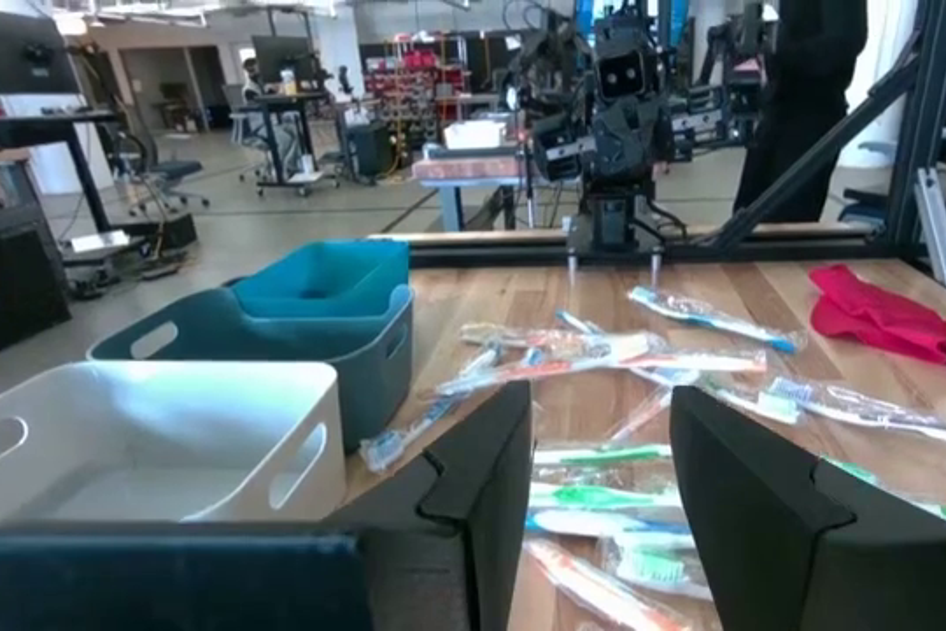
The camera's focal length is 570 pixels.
Query: From the camera's perspective on the wrist, up or down to point at the white bin at (169, 440)?
Result: I'd say down.
Query: how far ahead along the gripper direction is the white bin at (169, 440)
Result: Looks like 232 millimeters.
Query: How far must I translate sideways so my jaws align with the white bin at (169, 440)?
Result: 270 millimeters to the left, roughly.
